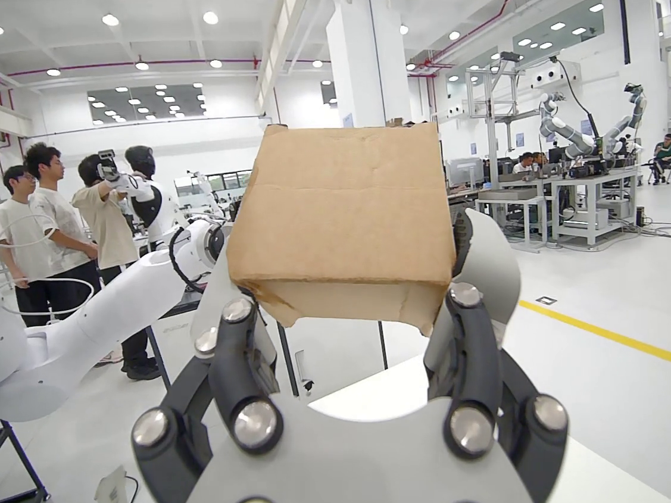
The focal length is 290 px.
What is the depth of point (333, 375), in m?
1.073
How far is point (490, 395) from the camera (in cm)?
6.7
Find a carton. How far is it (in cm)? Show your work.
Position in the image: (342, 228)
Opposite edges: (233, 229), (451, 229)
Span in pixels = 451 - 233 = 218 px
Actual span ≈ 7.9 cm
Distance from the camera = focal length × actual span / span in pixels = 290 × 7.9 / 218 = 10.5 cm
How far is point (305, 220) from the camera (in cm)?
10.6
